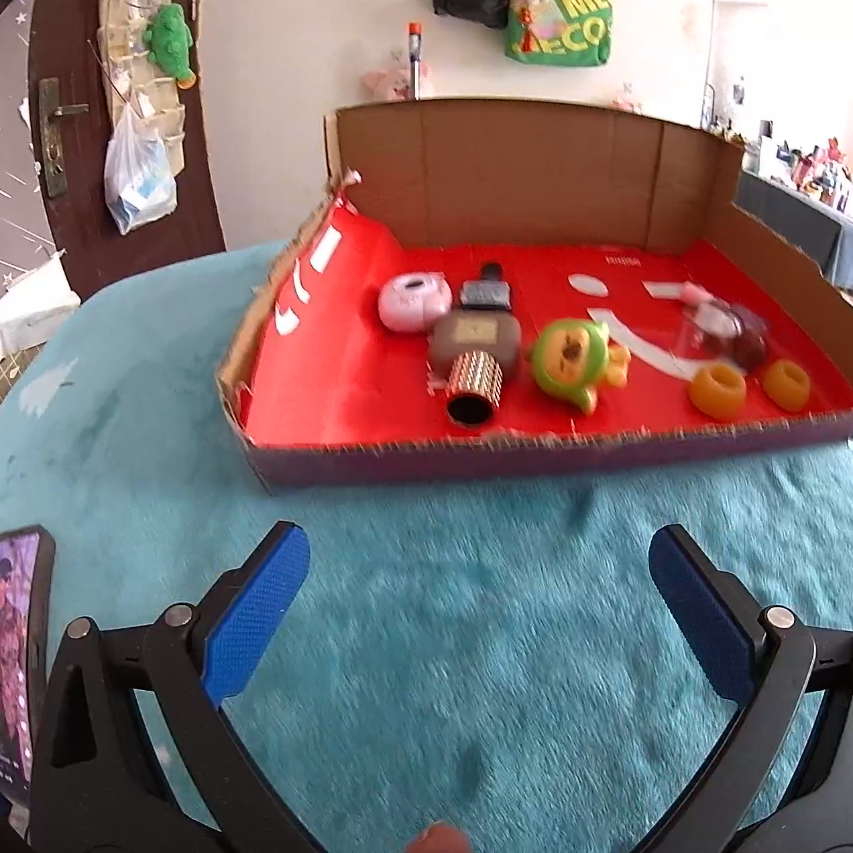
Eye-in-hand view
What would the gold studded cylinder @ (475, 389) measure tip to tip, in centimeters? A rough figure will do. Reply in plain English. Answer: In the real world, the longest dimension of the gold studded cylinder @ (475, 389) is about 4cm.
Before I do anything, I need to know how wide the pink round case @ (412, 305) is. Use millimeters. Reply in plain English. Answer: Side to side, the width of the pink round case @ (412, 305) is about 46mm.
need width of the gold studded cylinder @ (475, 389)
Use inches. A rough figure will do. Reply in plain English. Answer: A gripper closing on the gold studded cylinder @ (475, 389) needs an opening of about 1in.
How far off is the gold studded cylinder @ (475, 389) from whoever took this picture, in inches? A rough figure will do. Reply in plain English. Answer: The distance from the camera to the gold studded cylinder @ (475, 389) is 7in.
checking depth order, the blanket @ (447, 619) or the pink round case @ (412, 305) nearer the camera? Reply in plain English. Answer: Between the blanket @ (447, 619) and the pink round case @ (412, 305), the lens is nearest to the blanket.
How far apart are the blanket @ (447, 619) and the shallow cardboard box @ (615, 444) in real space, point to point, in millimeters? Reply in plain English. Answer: Straight-line distance, the blanket @ (447, 619) to the shallow cardboard box @ (615, 444): 89mm.
